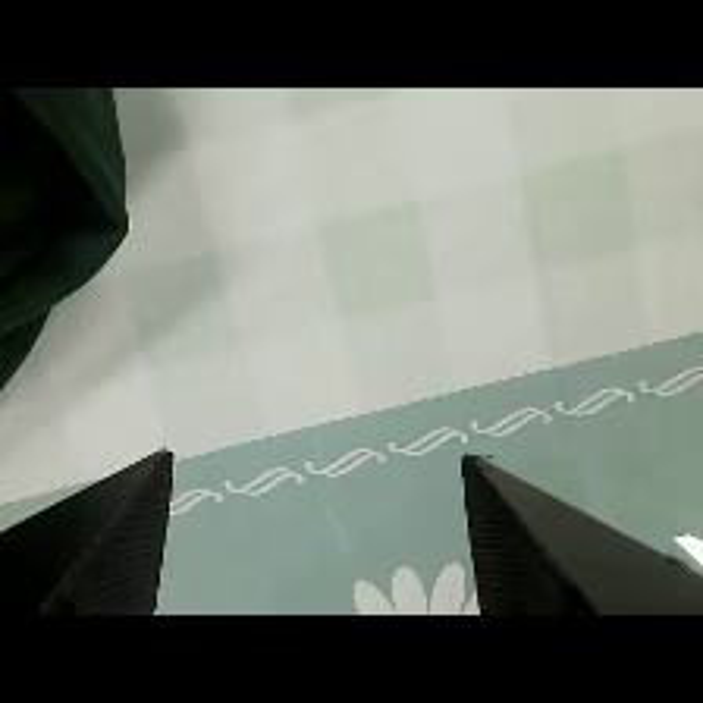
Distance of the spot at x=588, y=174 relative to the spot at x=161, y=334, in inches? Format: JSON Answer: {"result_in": 7}
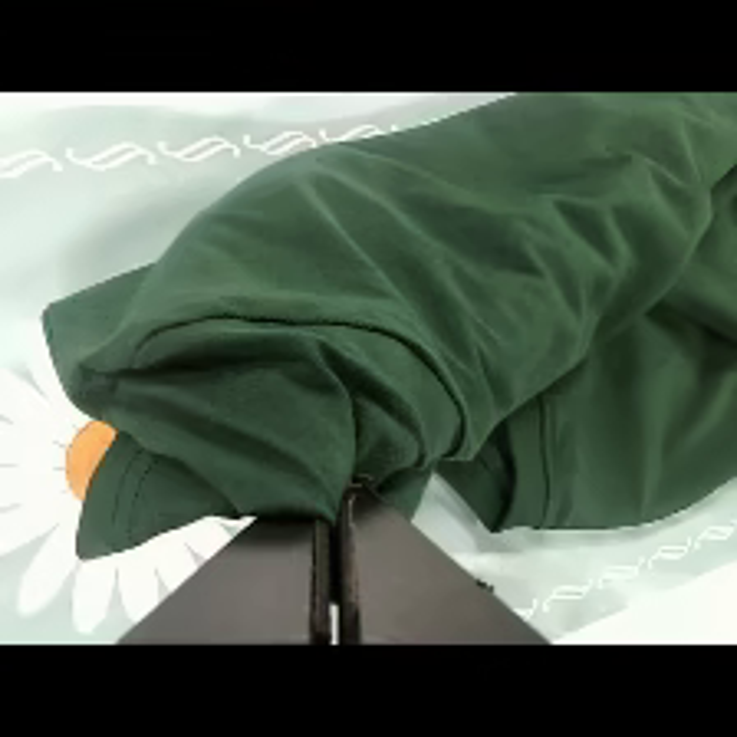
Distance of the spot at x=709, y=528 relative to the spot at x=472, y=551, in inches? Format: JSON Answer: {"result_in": 6}
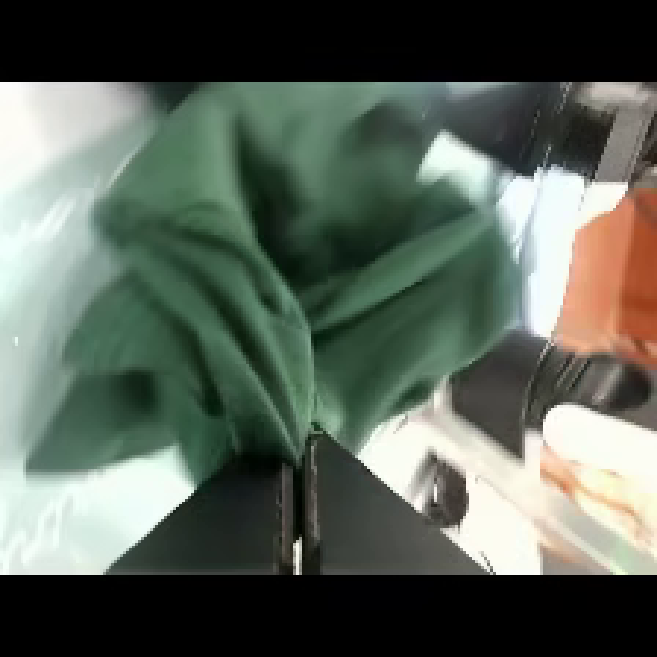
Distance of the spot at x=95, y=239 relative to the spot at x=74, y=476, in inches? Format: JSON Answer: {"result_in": 4}
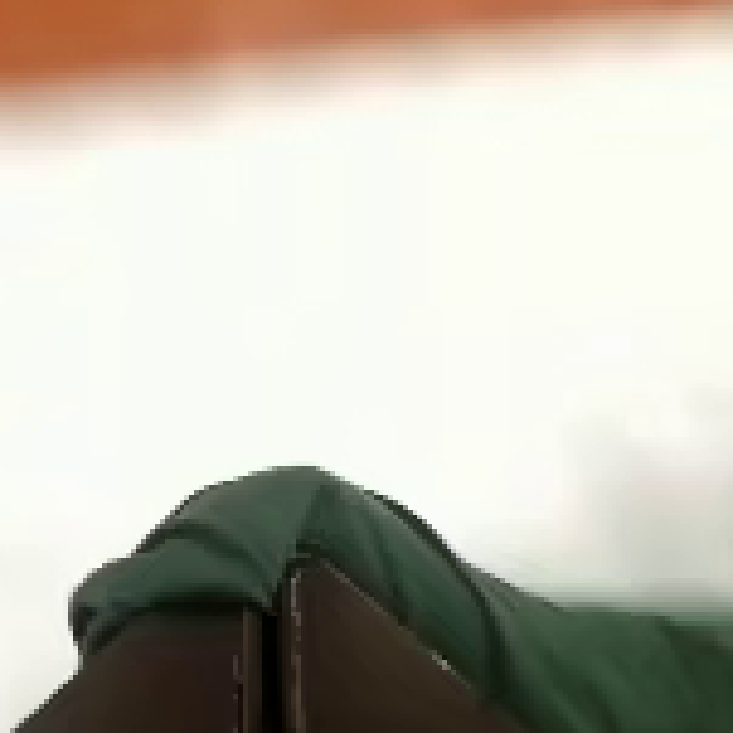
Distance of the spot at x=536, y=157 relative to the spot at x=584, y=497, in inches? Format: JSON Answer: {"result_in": 9}
